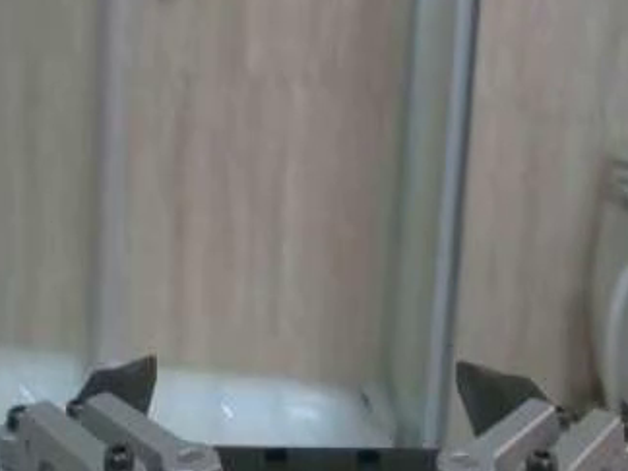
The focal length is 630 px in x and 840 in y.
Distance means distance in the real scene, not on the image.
As the crow flies, the point at (x=539, y=59) to the point at (x=351, y=196) is 42 cm.
Measured from the camera, the point at (x=539, y=59) is 124 cm away.
The point at (x=295, y=99) is at a depth of 120 cm.
The point at (x=539, y=336) appears at a camera distance of 129 cm.
From the viewpoint of this photo, the point at (x=31, y=132) is 117 cm away.
Seen from the camera, the point at (x=549, y=62) lies at a depth of 124 cm.
